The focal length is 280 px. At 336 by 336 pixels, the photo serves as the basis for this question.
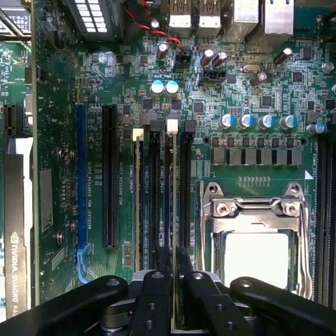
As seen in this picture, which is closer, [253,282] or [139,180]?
[253,282]

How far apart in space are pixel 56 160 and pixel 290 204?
14.9 centimetres

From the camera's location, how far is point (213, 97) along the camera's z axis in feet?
0.60

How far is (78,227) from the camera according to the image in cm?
17.1

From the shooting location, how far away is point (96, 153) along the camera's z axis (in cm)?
17.7

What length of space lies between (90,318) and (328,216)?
17.2cm

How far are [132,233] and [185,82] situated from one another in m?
0.11

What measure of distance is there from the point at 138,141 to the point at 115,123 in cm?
2.6

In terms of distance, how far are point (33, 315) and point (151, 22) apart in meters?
0.16

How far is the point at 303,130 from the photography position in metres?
0.19

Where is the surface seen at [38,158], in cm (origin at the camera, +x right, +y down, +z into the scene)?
(-5.2, -0.4, 10.7)

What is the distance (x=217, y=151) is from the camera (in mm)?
181

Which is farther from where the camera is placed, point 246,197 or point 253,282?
point 246,197

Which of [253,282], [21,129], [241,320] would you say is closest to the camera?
[241,320]

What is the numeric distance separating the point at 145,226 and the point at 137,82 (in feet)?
0.31

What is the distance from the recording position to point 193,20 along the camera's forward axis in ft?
0.57

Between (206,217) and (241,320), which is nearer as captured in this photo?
(241,320)

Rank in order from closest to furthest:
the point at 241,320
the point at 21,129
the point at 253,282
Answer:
the point at 241,320 → the point at 253,282 → the point at 21,129

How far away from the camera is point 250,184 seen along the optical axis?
0.615 ft

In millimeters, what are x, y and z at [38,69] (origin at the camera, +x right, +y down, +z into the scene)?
(-52, -40, 108)

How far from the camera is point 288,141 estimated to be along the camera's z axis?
0.621 feet

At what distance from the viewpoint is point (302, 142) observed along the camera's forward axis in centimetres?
19.1

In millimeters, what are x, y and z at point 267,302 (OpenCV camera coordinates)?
(33, 45, 93)
